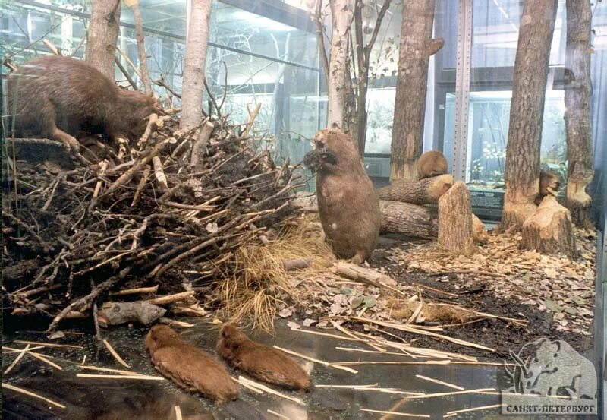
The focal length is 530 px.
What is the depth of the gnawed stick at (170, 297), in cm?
367.2
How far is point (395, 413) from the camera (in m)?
2.406
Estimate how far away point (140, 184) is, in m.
3.762
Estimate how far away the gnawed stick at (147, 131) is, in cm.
421.5
